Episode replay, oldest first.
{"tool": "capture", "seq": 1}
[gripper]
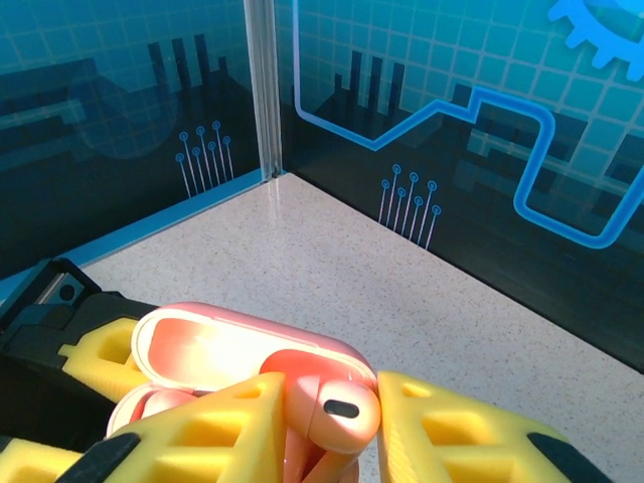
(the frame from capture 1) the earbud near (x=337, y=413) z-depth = 8.2 centimetres
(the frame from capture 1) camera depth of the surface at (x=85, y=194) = 68.8 centimetres
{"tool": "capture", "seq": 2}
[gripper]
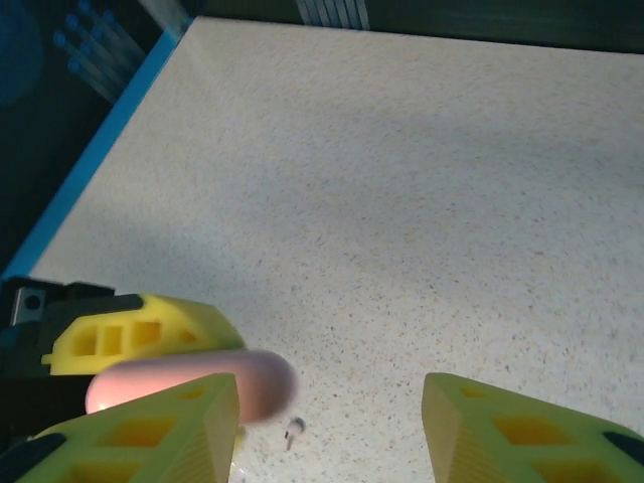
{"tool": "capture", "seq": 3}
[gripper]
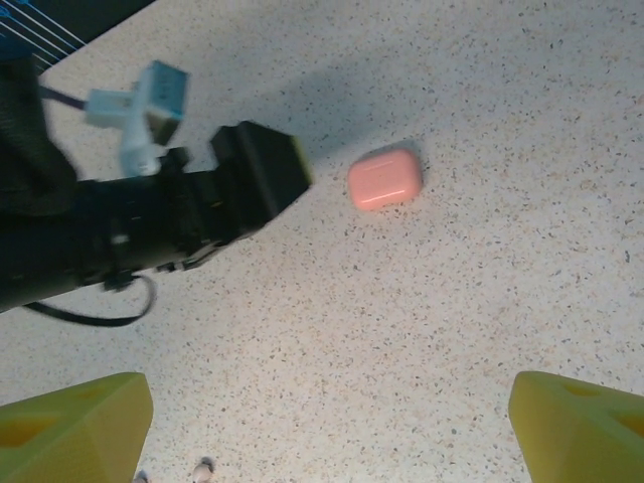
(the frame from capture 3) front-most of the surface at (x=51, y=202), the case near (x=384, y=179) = the surface at (x=51, y=202)
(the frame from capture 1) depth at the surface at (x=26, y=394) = 11.6 centimetres
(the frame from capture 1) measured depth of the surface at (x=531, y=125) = 50.1 centimetres
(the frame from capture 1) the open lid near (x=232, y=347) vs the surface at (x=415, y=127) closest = the open lid near (x=232, y=347)
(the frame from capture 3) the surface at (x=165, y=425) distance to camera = 38.6 centimetres
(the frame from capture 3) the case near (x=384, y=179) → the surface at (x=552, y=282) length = 14.4 centimetres
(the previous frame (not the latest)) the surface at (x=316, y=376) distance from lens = 44.8 centimetres
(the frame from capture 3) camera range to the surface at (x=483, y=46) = 32.6 centimetres
